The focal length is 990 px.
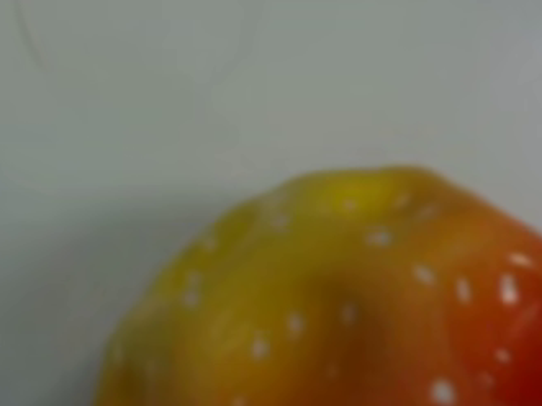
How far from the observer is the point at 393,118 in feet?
0.490

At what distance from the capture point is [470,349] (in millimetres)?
93

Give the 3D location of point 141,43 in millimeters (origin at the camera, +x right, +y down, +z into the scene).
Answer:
(-20, -24, 150)

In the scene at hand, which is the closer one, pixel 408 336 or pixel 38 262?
pixel 408 336

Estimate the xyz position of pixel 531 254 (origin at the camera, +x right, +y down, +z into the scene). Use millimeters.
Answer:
(26, 5, 99)

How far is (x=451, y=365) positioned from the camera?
0.300 ft

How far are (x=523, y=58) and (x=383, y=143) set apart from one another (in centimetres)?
2.5

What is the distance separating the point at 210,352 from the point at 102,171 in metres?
0.059

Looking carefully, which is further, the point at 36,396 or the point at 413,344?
the point at 36,396

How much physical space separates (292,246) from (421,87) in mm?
59

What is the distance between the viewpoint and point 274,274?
97 mm

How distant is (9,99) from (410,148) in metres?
0.060

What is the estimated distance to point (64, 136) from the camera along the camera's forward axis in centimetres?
14.8

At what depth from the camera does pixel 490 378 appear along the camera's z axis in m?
0.092

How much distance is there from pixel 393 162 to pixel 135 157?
39 millimetres

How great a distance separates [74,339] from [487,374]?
7.1 centimetres

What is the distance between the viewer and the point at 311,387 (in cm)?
9.1

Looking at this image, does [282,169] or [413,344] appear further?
[282,169]

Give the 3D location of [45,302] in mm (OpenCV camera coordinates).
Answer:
(-33, 14, 145)

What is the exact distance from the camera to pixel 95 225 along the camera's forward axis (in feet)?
0.482

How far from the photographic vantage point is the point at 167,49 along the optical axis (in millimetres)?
150
